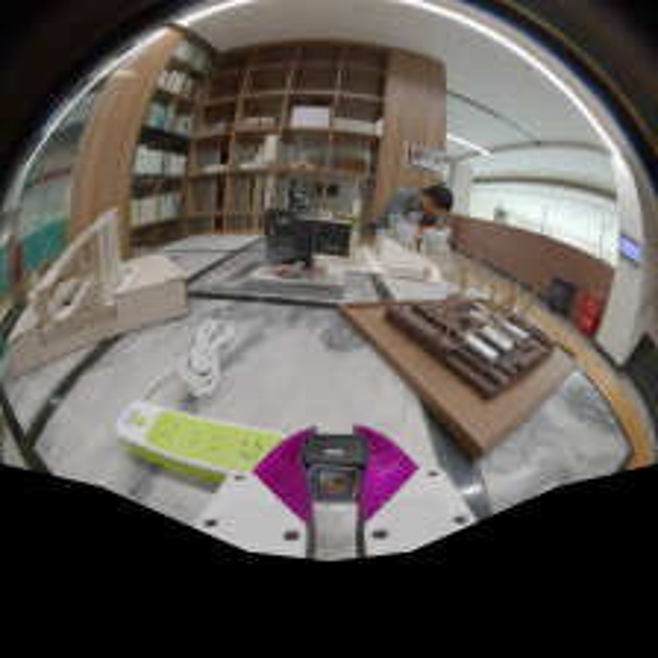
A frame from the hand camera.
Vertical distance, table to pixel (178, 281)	3.1 inches
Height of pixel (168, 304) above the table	1.4 inches
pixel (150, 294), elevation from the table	2.7 inches
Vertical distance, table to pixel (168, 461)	0.7 inches
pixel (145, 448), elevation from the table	1.0 inches
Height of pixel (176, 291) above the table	2.3 inches
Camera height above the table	9.3 inches
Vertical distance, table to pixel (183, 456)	1.2 inches
